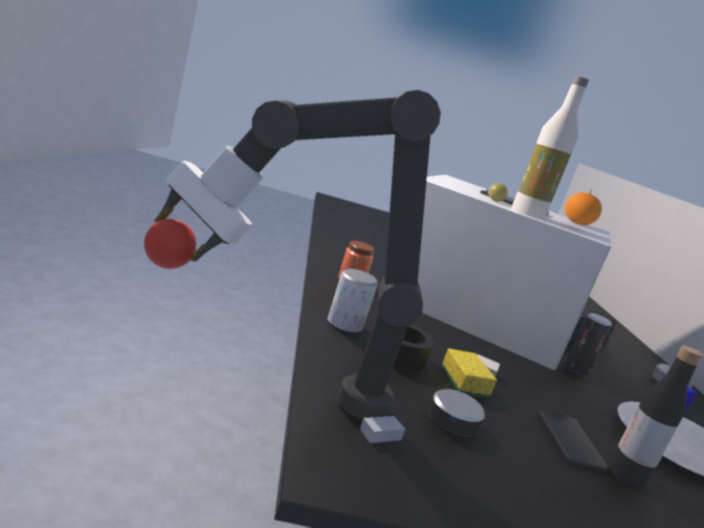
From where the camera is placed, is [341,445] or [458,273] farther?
[458,273]

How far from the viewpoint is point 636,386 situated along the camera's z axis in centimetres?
131.1

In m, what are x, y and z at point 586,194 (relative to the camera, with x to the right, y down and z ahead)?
(0.547, -0.161, 1.334)

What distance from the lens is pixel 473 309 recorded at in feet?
4.290

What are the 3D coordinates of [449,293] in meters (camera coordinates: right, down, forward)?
(0.225, 0.068, 1.324)

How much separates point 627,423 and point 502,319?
12.98 inches

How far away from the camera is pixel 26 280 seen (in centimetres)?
248.7

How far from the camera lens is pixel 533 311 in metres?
1.255

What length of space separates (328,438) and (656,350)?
1.207 metres

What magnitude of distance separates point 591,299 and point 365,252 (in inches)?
40.12

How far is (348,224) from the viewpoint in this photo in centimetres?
196.6

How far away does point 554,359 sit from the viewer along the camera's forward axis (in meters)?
1.254

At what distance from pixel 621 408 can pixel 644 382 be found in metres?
0.279

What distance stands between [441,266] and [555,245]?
25.4 cm

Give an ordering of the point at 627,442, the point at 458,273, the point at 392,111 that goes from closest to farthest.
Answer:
the point at 392,111, the point at 627,442, the point at 458,273

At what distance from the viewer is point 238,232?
31.17 inches

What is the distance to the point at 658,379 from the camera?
1369 mm

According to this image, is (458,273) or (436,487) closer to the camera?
(436,487)

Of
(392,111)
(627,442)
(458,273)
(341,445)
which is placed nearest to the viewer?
(392,111)

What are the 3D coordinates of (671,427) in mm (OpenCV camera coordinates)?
(482, 247, 864)

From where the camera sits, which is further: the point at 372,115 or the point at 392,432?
the point at 392,432

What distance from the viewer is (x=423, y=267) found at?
1337 mm

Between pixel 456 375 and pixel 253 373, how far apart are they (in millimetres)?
1418
